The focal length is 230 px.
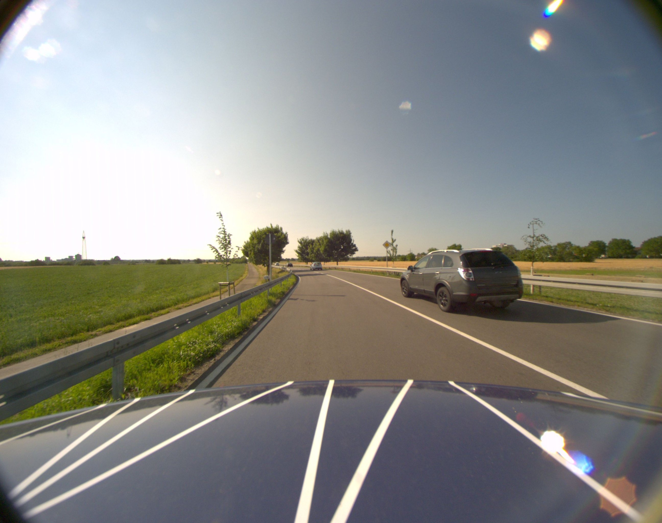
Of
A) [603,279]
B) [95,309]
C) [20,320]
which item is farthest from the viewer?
[603,279]

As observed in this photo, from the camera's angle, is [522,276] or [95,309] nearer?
[522,276]

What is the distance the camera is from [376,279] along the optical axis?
61.0 feet

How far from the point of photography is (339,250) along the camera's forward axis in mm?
48767

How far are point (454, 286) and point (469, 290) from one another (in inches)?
24.3

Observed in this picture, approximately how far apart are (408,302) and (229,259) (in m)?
9.15

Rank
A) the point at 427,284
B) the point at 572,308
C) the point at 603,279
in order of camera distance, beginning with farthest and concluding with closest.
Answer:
the point at 603,279
the point at 427,284
the point at 572,308

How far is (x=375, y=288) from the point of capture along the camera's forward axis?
43.9ft

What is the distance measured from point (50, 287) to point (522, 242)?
5167 centimetres

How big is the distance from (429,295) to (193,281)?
134ft

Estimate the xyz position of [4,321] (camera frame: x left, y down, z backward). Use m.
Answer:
(18.28, 3.18, -12.98)

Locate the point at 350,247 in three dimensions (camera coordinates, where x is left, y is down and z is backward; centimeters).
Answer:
(-377, -330, -4720)

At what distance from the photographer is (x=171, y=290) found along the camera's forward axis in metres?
27.0

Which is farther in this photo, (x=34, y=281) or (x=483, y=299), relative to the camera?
(x=34, y=281)

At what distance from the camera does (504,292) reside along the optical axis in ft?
15.3

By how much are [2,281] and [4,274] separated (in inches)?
1013

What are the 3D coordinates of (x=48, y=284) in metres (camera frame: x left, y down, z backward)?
(44.23, 3.12, -36.18)

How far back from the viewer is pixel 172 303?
62.0 ft

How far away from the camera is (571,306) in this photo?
441cm

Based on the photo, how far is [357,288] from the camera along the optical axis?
13767mm

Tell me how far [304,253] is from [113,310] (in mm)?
60912

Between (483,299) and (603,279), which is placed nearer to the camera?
(483,299)

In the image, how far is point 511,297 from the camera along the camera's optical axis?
176 inches
